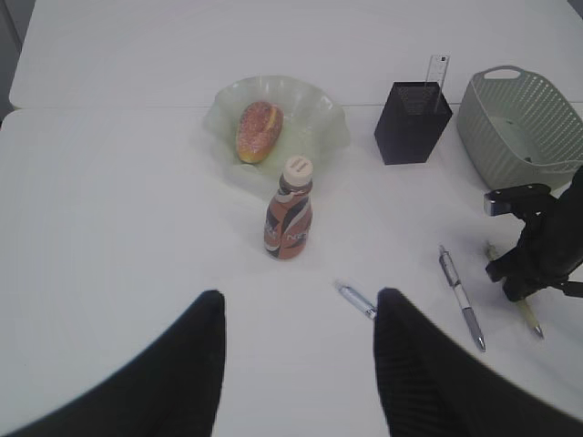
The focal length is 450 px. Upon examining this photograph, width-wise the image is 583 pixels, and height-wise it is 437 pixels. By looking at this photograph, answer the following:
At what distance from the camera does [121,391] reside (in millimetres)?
73

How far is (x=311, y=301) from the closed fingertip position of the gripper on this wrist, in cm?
45.8

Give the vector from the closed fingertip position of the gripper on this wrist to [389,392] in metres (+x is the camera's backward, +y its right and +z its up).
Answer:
(0.015, 0.020, -0.012)

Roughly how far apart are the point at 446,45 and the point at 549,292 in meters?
0.55

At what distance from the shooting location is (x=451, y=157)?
2.438ft

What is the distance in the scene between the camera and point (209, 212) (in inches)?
24.74

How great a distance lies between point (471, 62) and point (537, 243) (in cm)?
52.5

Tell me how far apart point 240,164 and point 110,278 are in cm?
23.9

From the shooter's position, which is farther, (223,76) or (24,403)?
(223,76)

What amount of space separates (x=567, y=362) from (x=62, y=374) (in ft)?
1.95

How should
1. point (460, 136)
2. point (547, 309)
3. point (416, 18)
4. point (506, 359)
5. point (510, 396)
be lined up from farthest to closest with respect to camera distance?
point (416, 18)
point (460, 136)
point (547, 309)
point (506, 359)
point (510, 396)

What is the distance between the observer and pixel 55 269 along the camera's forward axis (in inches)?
21.89

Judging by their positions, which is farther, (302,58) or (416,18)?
(416,18)

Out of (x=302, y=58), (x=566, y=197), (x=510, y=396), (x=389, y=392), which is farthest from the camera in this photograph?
(x=302, y=58)

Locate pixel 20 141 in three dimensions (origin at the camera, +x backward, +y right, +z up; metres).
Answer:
(-0.663, -0.398, 0.091)

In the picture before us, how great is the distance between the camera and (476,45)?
0.94 meters

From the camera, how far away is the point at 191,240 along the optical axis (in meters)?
0.60

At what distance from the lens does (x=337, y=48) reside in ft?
2.88

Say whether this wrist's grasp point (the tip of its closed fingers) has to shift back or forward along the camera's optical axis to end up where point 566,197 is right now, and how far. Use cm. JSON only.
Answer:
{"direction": "forward", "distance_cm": 34.4}

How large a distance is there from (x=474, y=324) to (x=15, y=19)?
4.359 feet

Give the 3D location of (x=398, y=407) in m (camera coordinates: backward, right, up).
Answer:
(-0.098, 0.023, -0.044)

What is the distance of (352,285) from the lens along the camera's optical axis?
0.59 metres

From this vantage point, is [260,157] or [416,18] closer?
[260,157]

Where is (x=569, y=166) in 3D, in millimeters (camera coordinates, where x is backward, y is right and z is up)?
(-649, 398, 54)

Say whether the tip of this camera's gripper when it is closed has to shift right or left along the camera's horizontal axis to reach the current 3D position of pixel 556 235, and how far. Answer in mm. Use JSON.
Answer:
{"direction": "right", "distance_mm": 274}

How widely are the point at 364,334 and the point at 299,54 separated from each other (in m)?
0.55

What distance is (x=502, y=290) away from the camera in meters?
0.61
